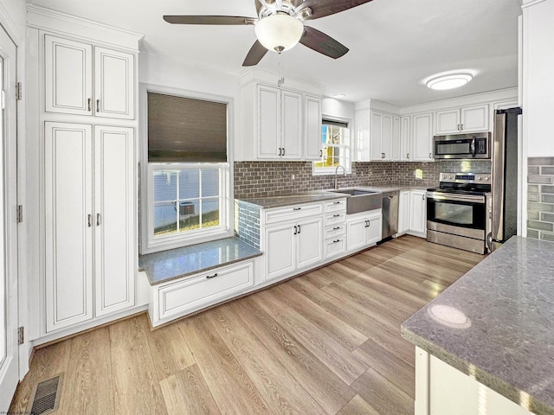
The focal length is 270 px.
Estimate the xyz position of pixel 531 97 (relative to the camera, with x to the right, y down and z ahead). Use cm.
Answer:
(149, -65, 157)

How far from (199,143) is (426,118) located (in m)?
4.12

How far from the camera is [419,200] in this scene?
4.82 metres

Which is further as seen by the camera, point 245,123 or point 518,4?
point 245,123

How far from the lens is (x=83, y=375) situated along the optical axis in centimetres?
176

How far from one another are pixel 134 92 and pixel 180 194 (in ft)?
3.59

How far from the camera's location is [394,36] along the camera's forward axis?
7.72 feet

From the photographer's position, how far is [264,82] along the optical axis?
3102mm

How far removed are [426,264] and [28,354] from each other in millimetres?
4173

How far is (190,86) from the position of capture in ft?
9.50

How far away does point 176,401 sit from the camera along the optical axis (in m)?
1.57

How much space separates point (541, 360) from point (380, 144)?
15.3 ft

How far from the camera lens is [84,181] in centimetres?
209

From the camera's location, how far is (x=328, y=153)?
4539 mm

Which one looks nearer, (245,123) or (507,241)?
(507,241)

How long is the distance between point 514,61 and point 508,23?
1028 millimetres

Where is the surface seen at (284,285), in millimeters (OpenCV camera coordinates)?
(84, 899, 3084)

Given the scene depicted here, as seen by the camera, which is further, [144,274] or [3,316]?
[144,274]

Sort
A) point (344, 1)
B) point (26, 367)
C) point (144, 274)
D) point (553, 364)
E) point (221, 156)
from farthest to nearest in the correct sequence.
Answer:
point (221, 156)
point (144, 274)
point (26, 367)
point (344, 1)
point (553, 364)

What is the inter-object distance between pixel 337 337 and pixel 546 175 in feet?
5.64

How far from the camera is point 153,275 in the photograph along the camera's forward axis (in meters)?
2.29

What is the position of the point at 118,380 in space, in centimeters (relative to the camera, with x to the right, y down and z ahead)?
(-101, 111, 172)

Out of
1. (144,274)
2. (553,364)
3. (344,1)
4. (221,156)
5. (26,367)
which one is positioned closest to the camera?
(553,364)
